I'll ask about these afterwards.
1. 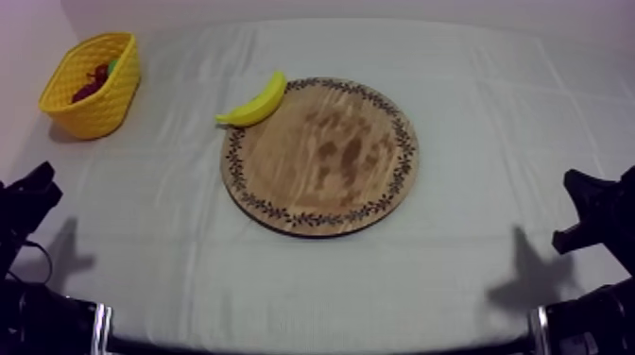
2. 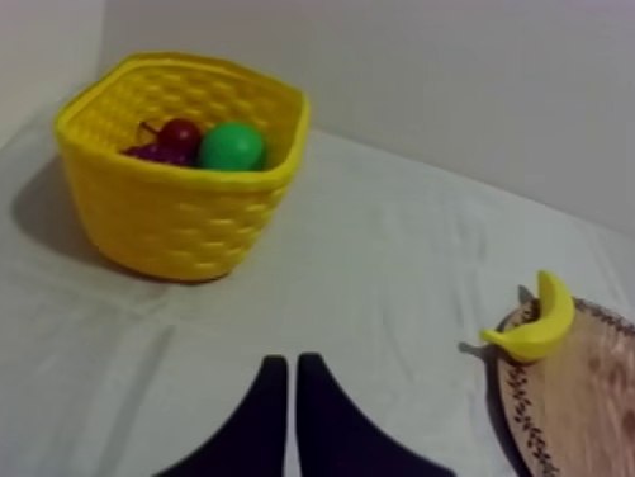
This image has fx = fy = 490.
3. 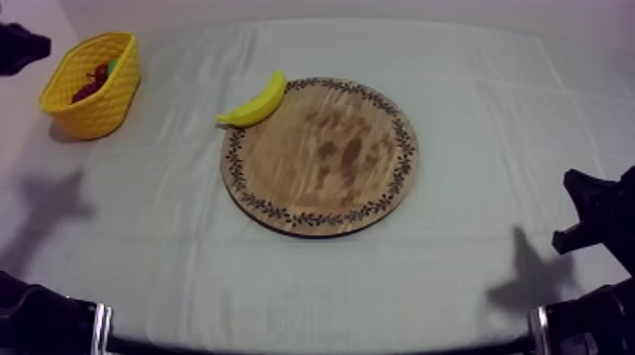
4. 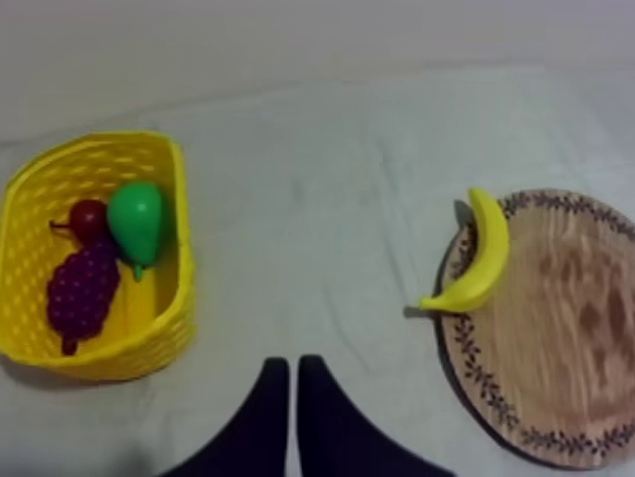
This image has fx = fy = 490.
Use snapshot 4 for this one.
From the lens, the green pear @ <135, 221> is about 46.3 cm away.
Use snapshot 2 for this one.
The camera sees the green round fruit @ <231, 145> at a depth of 43.3 cm.
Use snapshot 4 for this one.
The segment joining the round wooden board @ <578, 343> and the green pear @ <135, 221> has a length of 47.7 cm.
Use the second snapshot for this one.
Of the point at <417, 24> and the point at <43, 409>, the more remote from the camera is the point at <417, 24>.
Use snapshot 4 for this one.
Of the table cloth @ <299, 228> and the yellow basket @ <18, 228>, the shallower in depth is the yellow basket.
